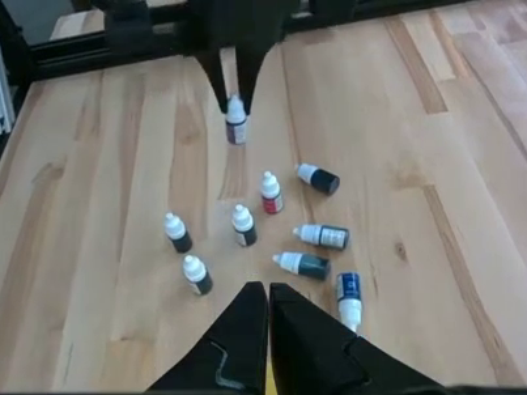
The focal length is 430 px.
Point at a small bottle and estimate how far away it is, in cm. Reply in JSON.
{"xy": [304, 263], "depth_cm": 36.0}
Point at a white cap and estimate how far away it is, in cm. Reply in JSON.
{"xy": [192, 266], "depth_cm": 35.2}
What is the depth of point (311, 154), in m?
0.452
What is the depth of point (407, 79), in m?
0.493
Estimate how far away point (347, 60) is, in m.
0.533
